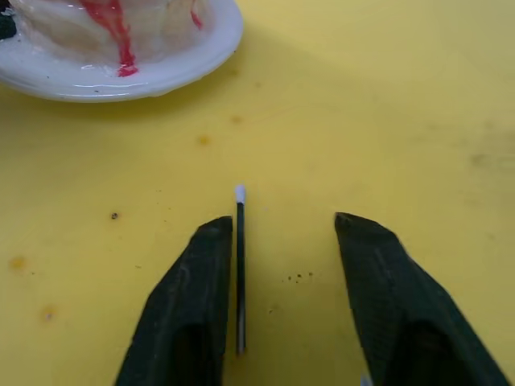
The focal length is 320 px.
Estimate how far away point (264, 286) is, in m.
0.098
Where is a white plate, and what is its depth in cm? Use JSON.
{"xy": [162, 76], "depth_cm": 12.9}
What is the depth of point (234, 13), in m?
0.165
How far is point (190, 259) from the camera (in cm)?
7.4
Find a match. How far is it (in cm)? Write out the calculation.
Location: (240, 266)
Endpoints: (240, 185), (240, 354)
Span in pixels = 354 - 185 = 169 px
Actual span ≈ 5.5 cm
Depth = focal length × actual span / span in pixels = 320 × 5.5 / 169 = 10.4 cm
